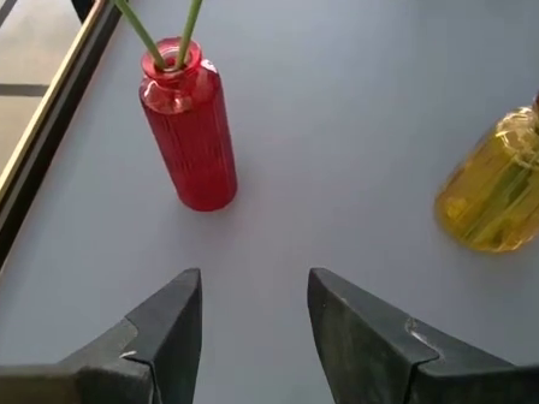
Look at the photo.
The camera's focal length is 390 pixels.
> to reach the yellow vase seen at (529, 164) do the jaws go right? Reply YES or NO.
YES
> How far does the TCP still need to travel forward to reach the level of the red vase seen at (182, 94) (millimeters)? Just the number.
142
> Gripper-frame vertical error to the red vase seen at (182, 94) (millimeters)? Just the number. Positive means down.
-47
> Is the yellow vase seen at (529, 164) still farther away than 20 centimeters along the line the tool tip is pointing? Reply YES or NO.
NO
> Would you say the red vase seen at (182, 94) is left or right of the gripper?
left
